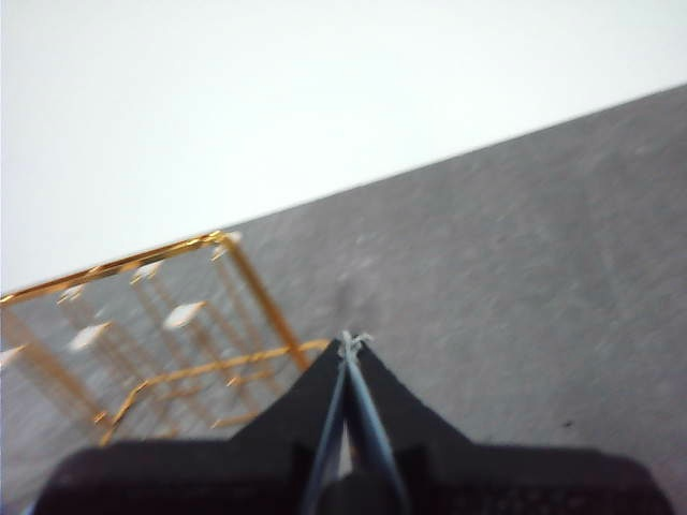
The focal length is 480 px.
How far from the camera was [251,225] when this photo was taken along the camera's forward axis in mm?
811

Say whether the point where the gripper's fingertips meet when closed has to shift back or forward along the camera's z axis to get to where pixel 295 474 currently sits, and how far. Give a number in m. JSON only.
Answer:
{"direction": "back", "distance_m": 0.074}

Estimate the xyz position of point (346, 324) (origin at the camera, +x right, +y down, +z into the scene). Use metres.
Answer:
(-0.006, 0.071, 0.495)

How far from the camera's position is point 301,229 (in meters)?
0.73

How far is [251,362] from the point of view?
0.50 metres

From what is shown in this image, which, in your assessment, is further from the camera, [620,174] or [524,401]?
[620,174]

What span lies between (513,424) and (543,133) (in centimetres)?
51.2

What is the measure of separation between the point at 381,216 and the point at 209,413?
1.133 feet

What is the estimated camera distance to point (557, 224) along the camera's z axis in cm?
51.1

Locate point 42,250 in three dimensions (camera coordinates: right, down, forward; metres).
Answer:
(-0.569, -0.010, 0.895)

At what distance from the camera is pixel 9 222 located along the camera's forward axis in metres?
0.86

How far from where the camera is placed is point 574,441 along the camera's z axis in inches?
12.25

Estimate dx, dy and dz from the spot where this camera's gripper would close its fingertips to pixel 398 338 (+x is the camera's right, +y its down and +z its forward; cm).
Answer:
(4.4, 5.1, 31.6)

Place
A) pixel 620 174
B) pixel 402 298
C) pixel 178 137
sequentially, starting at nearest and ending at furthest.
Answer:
pixel 402 298, pixel 620 174, pixel 178 137

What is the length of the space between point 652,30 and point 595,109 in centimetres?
12.2

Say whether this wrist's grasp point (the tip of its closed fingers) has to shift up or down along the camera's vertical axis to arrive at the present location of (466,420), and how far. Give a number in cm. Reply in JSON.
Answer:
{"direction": "down", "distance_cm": 9.3}

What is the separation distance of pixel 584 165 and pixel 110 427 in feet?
1.99

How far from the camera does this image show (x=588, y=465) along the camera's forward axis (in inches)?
2.21

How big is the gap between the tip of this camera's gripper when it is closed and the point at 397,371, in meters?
0.29

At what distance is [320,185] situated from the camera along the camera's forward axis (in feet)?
2.66

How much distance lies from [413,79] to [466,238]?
0.30 meters

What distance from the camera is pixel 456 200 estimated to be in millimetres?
635

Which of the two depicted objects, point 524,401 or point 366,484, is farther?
point 524,401

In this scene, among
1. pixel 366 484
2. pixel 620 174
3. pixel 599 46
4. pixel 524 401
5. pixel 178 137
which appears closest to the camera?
pixel 366 484

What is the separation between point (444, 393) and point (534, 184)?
0.33 meters

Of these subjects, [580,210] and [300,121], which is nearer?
[580,210]

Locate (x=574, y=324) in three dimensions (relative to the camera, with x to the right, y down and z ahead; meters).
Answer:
(0.179, 0.055, 0.391)
